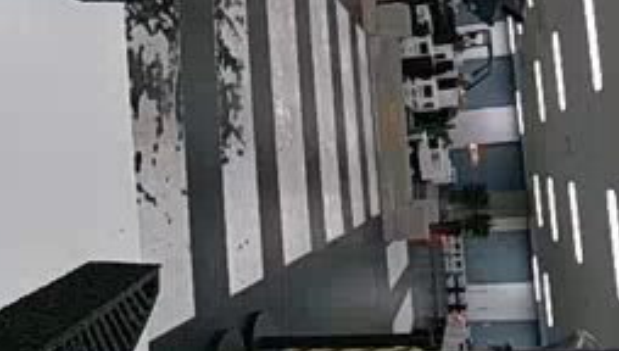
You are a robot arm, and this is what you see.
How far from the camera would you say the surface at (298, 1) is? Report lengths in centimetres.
387.3cm or so.

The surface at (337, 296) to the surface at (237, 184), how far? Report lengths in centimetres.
Close to 196.6cm.

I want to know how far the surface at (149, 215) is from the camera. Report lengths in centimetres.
Its depth is about 199.0cm.

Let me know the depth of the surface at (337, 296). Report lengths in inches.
The surface at (337, 296) sits about 171.1in away.

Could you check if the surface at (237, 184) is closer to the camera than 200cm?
nope

